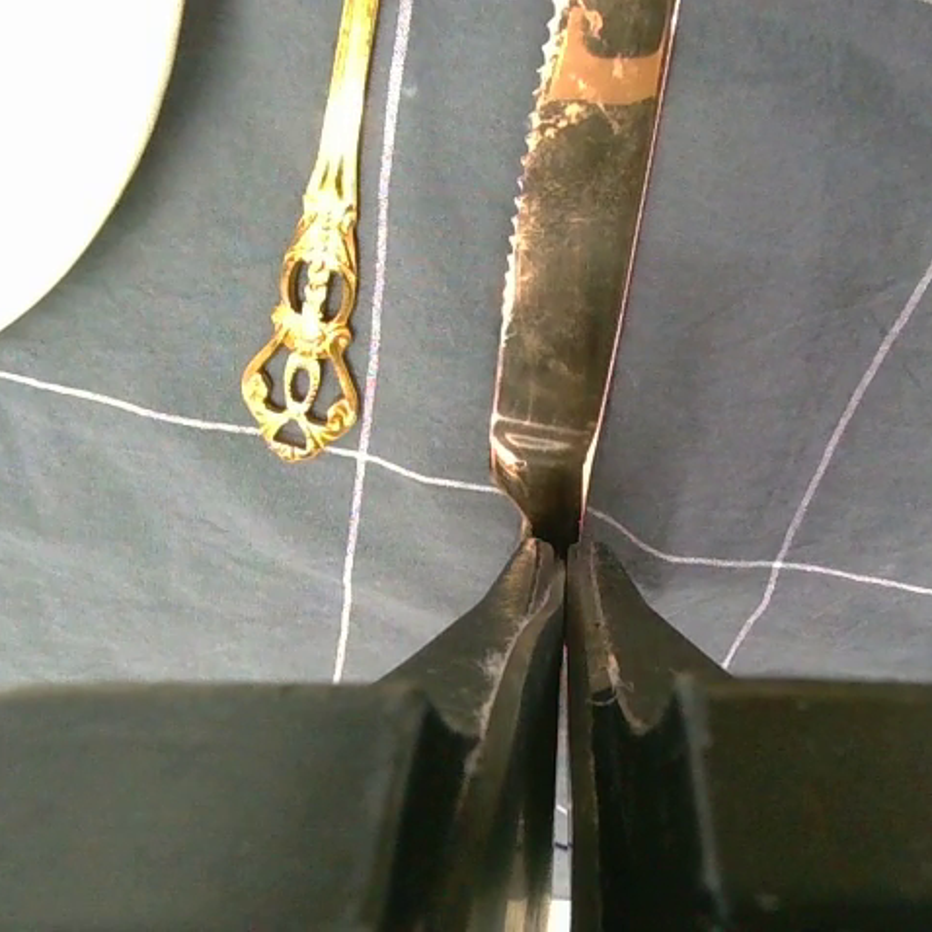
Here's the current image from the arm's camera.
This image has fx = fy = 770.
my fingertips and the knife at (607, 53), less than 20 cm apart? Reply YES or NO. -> YES.
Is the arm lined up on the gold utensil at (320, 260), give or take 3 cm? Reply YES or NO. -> NO.
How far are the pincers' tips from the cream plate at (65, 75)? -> Approx. 10.8 cm.
